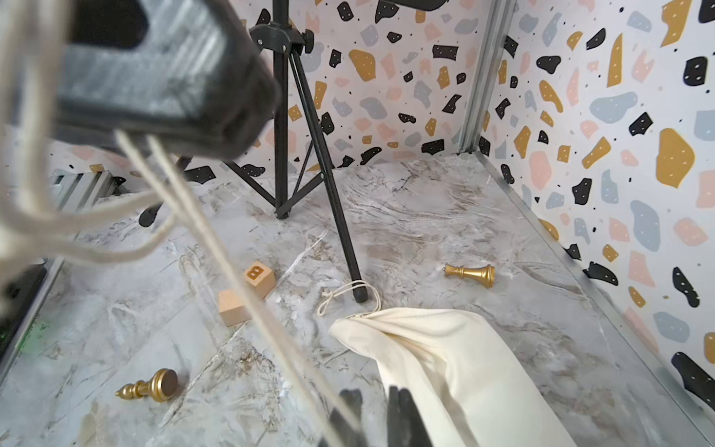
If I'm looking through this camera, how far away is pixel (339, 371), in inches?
14.6 inches

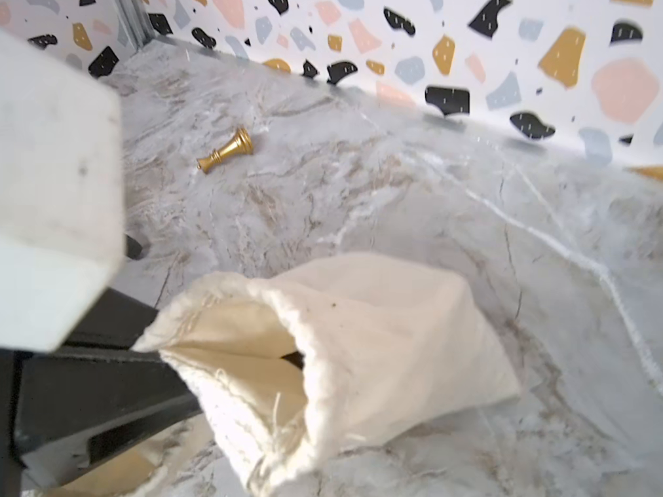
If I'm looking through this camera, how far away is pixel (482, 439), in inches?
12.9 inches

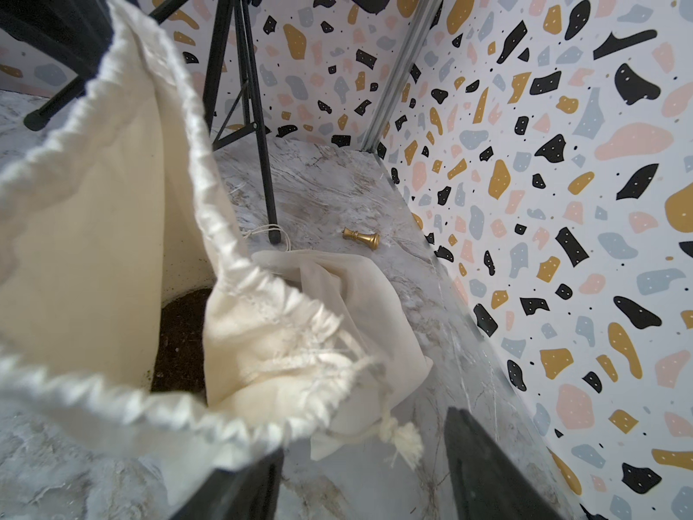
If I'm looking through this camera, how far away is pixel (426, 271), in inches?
22.0 inches

